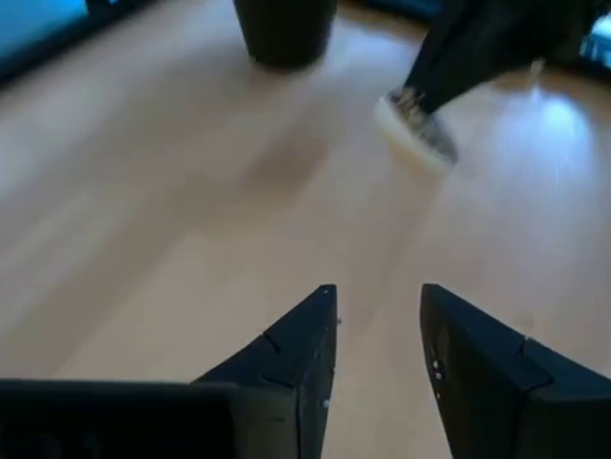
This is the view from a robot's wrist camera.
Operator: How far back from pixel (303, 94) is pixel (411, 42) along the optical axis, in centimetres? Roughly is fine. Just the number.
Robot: 6
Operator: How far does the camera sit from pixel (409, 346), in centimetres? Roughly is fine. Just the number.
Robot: 25
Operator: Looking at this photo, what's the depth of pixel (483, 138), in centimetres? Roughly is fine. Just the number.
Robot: 37
